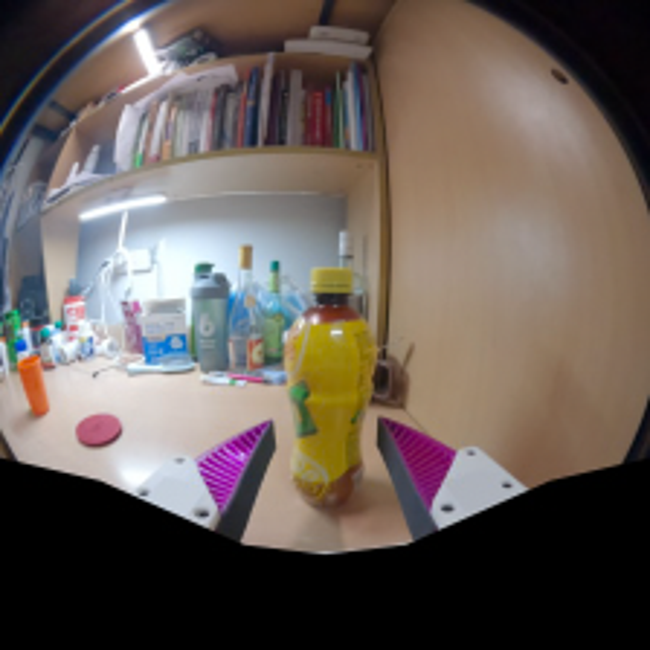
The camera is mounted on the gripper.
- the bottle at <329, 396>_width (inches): 2.2
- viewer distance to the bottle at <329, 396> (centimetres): 16.5
